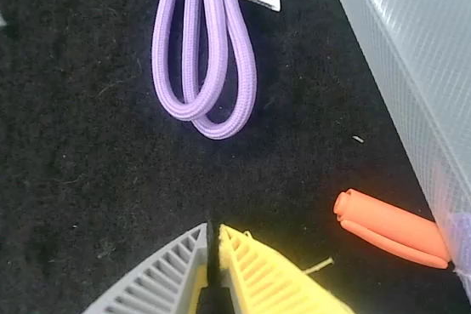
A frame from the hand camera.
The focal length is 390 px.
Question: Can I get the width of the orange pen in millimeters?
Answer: 15

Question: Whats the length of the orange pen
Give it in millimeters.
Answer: 39

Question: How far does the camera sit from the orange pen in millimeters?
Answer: 127

